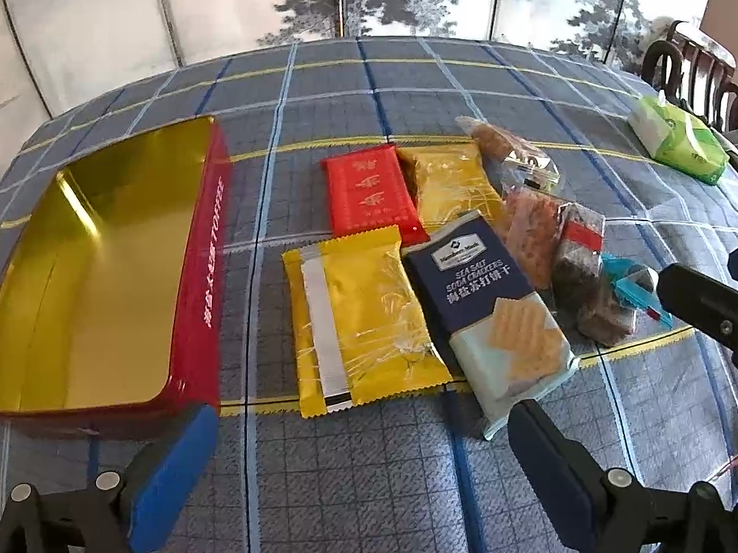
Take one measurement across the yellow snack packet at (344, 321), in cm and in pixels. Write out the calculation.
True span ≈ 6.6 cm
Opposite edges: (294, 335), (418, 303)
Span in pixels = √((418 - 294)² + (335 - 303)²) = 128 px
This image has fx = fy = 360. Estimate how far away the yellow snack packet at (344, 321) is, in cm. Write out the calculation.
Depth = focal length × true span / span in pixels = 360 × 6.6 / 128 = 18.6 cm
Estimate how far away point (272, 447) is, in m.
0.163
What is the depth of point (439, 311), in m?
0.189
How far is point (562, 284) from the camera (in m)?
0.191
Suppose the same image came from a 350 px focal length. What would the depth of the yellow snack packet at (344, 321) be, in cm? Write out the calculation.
Depth = focal length × true span / span in pixels = 350 × 6.6 / 128 = 18.0 cm
